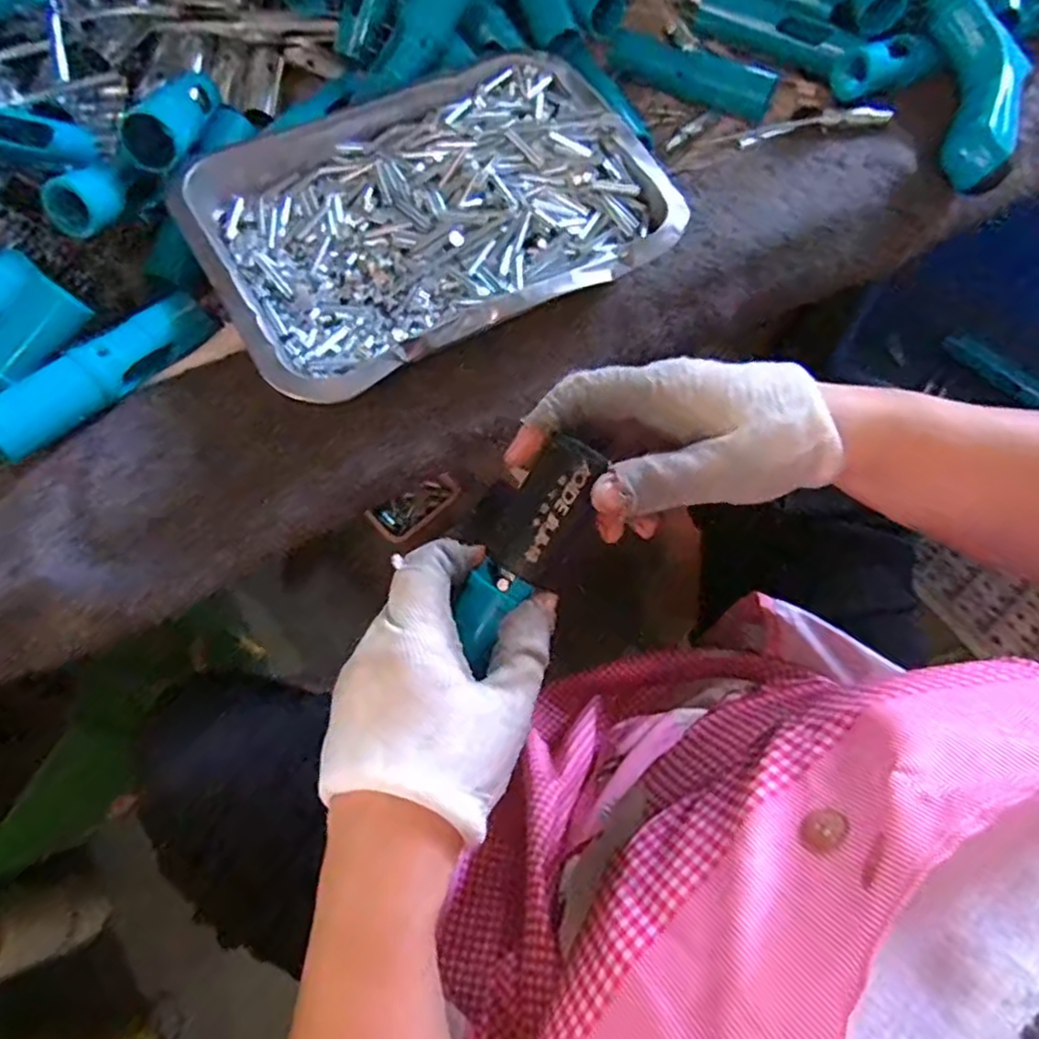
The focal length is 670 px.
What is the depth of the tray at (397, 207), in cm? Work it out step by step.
Edges: (223, 305), (627, 124)
Real size ≈ 26.2 cm
Size in pixels = √((627 - 223)² + (305 - 124)²) = 443 px
Depth = focal length × real size / size in pixels = 670 × 26.2 / 443 = 39.6 cm
